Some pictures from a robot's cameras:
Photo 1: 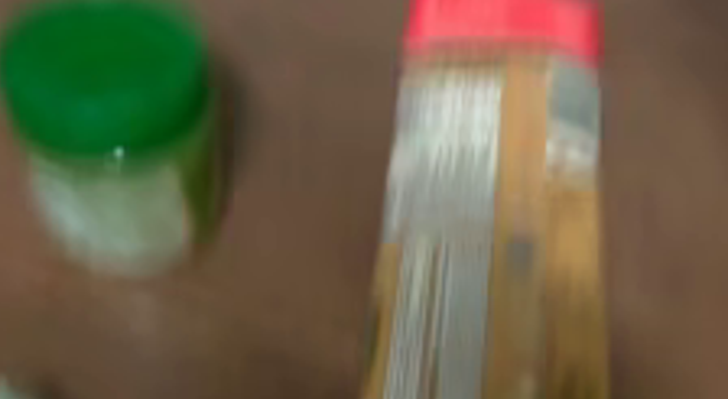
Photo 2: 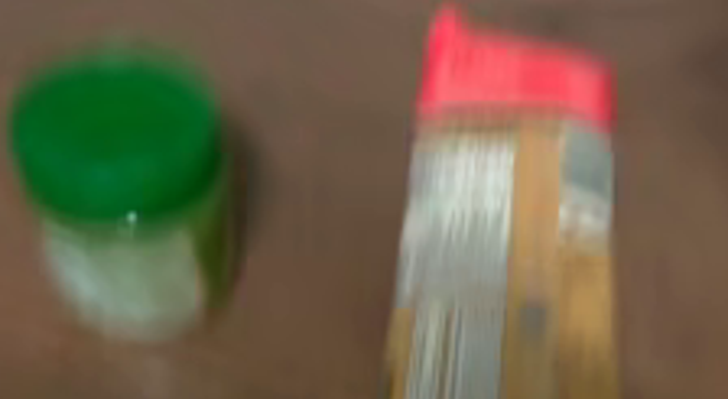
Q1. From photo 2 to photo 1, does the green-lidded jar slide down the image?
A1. No.

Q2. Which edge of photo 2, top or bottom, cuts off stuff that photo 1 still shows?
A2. Bottom.

